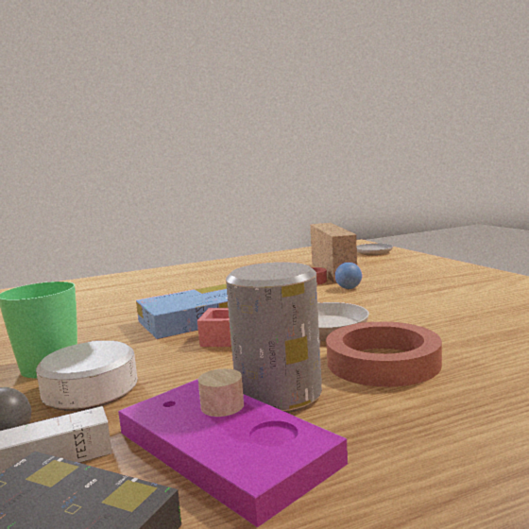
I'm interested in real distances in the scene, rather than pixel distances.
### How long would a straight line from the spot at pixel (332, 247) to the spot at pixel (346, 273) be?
around 0.07 meters

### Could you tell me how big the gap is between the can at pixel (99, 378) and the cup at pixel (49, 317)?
around 0.02 meters

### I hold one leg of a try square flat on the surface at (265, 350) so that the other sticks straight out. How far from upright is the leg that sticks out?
around 90°

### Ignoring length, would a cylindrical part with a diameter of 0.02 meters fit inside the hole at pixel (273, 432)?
yes

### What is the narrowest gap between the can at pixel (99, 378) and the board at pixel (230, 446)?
around 0.05 meters

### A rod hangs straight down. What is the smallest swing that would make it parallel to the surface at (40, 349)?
around 7°

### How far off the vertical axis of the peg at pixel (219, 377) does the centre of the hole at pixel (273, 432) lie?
around 0.06 meters

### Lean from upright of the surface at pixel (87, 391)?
around 0°

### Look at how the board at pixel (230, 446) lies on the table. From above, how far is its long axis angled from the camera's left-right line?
around 47°

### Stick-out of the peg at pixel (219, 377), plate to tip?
around 0.02 meters

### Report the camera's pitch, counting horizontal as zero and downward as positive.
around 12°

